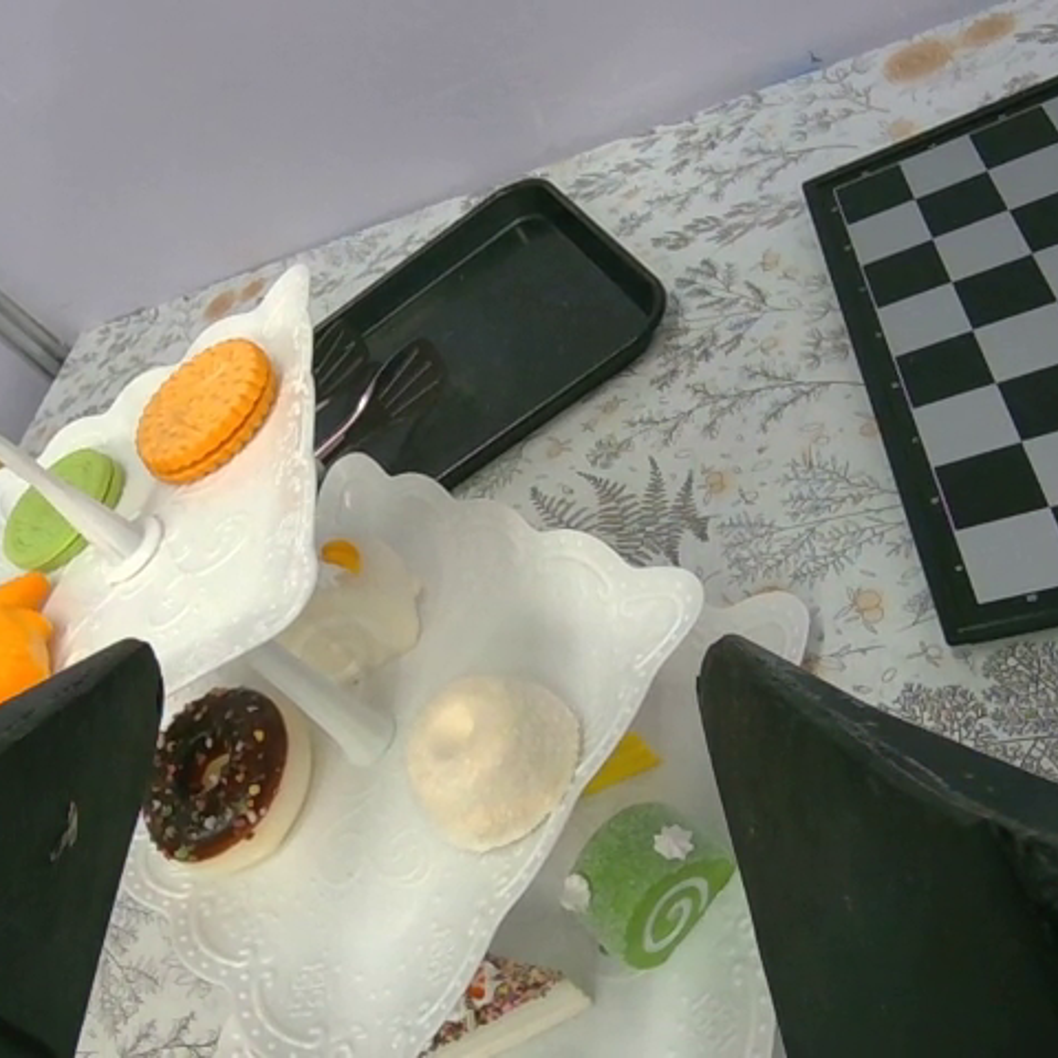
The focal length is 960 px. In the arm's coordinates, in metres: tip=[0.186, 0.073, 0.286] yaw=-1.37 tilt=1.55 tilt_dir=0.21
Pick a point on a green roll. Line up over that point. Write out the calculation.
Green roll: at (655, 869)
Spot straight below the gripper: (830, 1007)
Error right in the picture ≈ -0.046 m
Error up in the picture ≈ 0.047 m
Picture right, in the arm's axes = (cos(yaw), sin(yaw)) = (cos(-1.37), sin(-1.37)) = (0.199, -0.980)
Picture up, in the arm's axes = (-sin(yaw), cos(yaw)) = (0.980, 0.199)
Move = error right · picture right + error up · picture up = -0.046 · (0.199, -0.980) + 0.047 · (0.980, 0.199) = (0.037, 0.054) m
New position = tip + move = (0.186, 0.073) + (0.037, 0.054) = (0.223, 0.127) m
Distance to move = √(0.037² + 0.054²) = 0.065 m
Lined up before the move (within 0.02 m)? 0.065 ≥ 0.02, so no
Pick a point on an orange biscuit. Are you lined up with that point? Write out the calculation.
Orange biscuit: at (208, 408)
Spot straight below the gripper: (830, 1007)
Error right in the picture ≈ -0.086 m
Error up in the picture ≈ 0.122 m
Picture right, in the arm's axes = (cos(yaw), sin(yaw)) = (cos(-1.37), sin(-1.37)) = (0.199, -0.980)
Picture up, in the arm's axes = (-sin(yaw), cos(yaw)) = (0.980, 0.199)
Move = error right · picture right + error up · picture up = -0.086 · (0.199, -0.980) + 0.122 · (0.980, 0.199) = (0.102, 0.109) m
New position = tip + move = (0.186, 0.073) + (0.102, 0.109) = (0.288, 0.182) m
Distance to move = √(0.102² + 0.109²) = 0.149 m
Lined up (within 0.02 m)? 0.149 ≥ 0.02, so no
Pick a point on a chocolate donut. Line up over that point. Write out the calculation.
Chocolate donut: at (228, 792)
Spot straight below the gripper: (830, 1007)
Error right in the picture ≈ -0.164 m
Error up in the picture ≈ 0.064 m
Picture right, in the arm's axes = (cos(yaw), sin(yaw)) = (cos(-1.37), sin(-1.37)) = (0.199, -0.980)
Picture up, in the arm's axes = (-sin(yaw), cos(yaw)) = (0.980, 0.199)
Move = error right · picture right + error up · picture up = -0.164 · (0.199, -0.980) + 0.064 · (0.980, 0.199) = (0.030, 0.173) m
New position = tip + move = (0.186, 0.073) + (0.030, 0.173) = (0.216, 0.246) m
Distance to move = √(0.030² + 0.173²) = 0.176 m
Lined up before the move (within 0.02 m)? 0.176 ≥ 0.02, so no
